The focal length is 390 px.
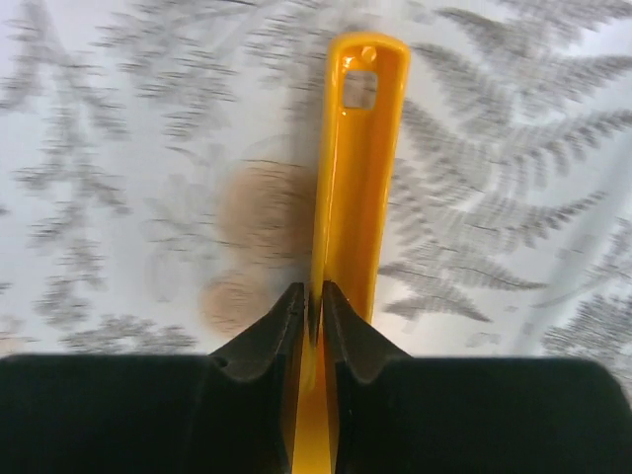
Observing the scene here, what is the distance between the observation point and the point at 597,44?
131 millimetres

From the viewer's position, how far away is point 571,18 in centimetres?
12.7

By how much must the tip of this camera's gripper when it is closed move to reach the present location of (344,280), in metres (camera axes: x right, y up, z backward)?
(0.012, 0.004, -0.001)

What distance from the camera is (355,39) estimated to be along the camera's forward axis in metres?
0.118

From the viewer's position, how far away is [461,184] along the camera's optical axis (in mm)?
144

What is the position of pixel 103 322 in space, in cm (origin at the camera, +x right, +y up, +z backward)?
(-8.3, -3.2, -15.0)

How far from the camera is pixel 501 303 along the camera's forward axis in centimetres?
16.7

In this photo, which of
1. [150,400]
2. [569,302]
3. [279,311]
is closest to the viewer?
[150,400]

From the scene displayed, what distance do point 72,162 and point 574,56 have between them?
17.3 centimetres

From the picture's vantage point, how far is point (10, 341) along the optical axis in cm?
14.9

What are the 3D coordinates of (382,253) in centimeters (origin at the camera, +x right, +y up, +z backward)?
(2.6, -0.5, -15.2)

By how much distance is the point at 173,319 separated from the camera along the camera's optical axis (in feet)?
0.502

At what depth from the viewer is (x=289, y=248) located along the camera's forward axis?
0.147 metres

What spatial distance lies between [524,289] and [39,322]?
19.7cm

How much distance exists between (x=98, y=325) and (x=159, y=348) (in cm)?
2.5

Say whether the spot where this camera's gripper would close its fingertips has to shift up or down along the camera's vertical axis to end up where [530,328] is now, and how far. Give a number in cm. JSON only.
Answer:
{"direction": "down", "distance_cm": 2.0}

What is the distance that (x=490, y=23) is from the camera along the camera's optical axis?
0.408ft

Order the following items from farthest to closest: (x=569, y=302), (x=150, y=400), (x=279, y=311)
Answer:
(x=569, y=302), (x=279, y=311), (x=150, y=400)

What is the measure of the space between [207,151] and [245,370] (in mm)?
85

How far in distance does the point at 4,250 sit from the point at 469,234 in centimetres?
17.2

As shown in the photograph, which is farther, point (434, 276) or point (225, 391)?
point (434, 276)

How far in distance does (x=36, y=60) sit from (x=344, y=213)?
107mm

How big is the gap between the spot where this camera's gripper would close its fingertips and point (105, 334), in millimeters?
84

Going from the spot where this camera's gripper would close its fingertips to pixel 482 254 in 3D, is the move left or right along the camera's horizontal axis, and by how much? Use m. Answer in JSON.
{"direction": "right", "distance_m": 0.069}

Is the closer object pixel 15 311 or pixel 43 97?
pixel 43 97

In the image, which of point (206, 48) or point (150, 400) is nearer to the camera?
point (150, 400)

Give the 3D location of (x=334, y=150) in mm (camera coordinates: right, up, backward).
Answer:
(6, 30, -129)
